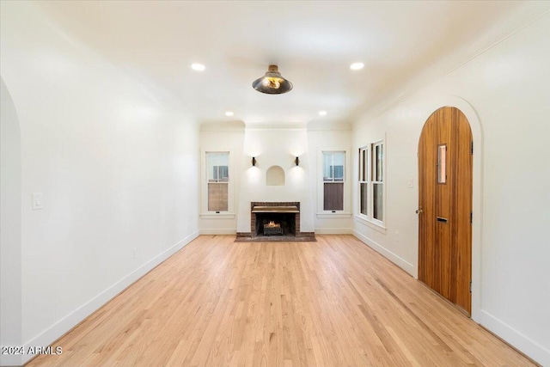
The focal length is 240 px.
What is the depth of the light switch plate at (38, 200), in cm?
189.6
